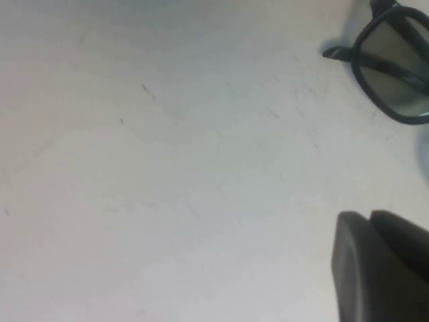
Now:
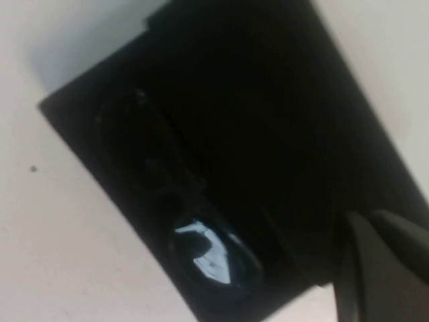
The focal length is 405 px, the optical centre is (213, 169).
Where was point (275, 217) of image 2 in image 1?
out of view
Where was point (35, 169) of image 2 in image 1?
out of view
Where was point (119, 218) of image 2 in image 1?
out of view
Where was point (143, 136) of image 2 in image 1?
out of view
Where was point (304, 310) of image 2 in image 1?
out of view
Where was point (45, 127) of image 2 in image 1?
out of view
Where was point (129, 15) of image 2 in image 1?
out of view
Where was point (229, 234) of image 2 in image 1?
out of view
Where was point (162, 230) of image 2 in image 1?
out of view
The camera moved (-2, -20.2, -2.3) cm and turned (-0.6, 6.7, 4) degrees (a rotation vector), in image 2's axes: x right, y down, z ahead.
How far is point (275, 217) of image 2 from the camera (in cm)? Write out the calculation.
Same point in image 1: out of view, so can't triangulate
Depth: about 21.3 cm
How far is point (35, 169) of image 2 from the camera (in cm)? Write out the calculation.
Same point in image 1: out of view, so can't triangulate
Depth: about 23.4 cm
